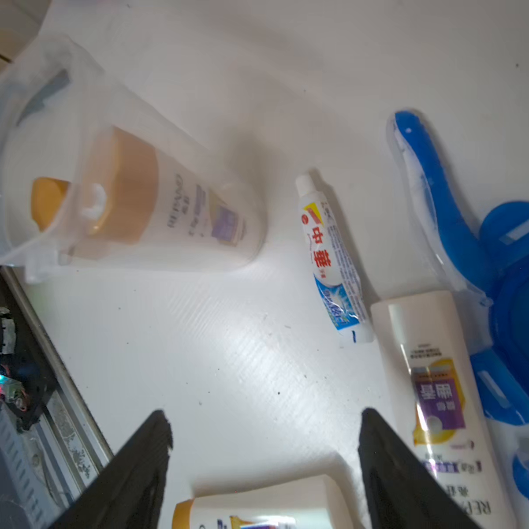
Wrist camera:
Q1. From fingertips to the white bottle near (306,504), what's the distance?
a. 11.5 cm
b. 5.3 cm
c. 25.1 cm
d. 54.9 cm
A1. a. 11.5 cm

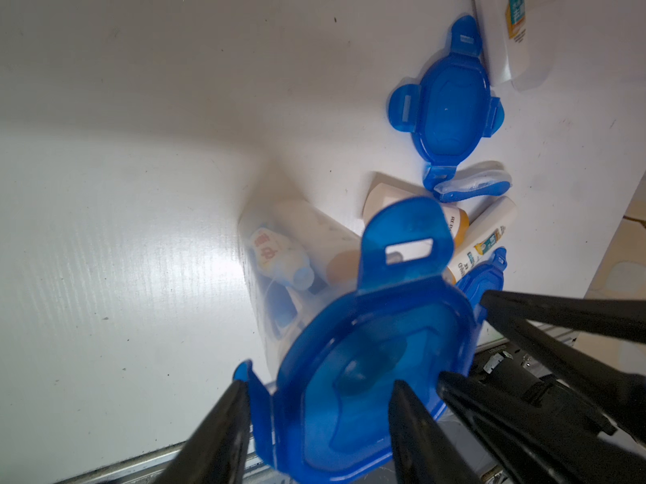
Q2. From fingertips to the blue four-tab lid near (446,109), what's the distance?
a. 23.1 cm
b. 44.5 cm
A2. a. 23.1 cm

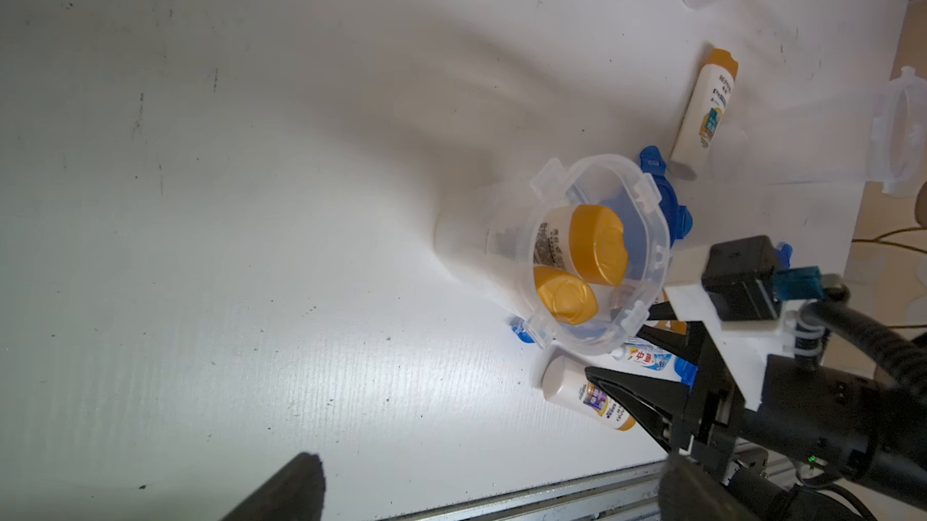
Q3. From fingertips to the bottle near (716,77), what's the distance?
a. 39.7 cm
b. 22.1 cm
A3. a. 39.7 cm

